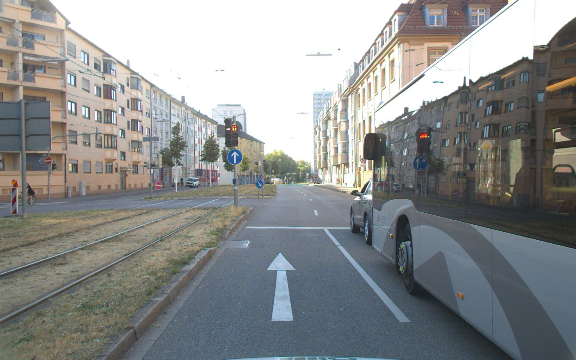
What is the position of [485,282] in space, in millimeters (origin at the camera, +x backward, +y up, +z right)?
(-4112, -851, 1639)

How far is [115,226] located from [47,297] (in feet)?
32.5

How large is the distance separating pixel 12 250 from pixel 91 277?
177 inches

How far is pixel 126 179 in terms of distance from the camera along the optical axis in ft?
209

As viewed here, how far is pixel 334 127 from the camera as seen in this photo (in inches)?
2955

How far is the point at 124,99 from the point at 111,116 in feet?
23.1

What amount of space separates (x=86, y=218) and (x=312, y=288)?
1462 cm

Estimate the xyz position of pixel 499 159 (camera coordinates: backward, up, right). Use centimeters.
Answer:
(-761, 27, 325)

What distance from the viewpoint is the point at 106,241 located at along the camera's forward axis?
11951mm

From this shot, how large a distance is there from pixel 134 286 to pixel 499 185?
18.5 feet

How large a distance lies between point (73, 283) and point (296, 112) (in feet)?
158

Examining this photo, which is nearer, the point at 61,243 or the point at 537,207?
the point at 537,207

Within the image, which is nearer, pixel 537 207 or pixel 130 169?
pixel 537 207

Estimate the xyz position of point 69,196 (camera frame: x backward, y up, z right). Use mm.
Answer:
(-46797, -1798, -21601)

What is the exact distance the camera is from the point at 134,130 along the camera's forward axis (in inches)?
2628

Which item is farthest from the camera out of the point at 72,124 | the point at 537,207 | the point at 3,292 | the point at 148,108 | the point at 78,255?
the point at 148,108

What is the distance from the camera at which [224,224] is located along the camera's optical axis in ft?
48.7

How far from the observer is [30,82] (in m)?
42.5

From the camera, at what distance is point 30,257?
391 inches

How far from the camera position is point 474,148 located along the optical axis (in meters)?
4.40

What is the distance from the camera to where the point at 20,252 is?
10.6 m

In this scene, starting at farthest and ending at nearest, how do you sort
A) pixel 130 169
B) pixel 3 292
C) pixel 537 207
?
pixel 130 169, pixel 3 292, pixel 537 207

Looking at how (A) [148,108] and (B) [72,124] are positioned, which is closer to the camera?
(B) [72,124]
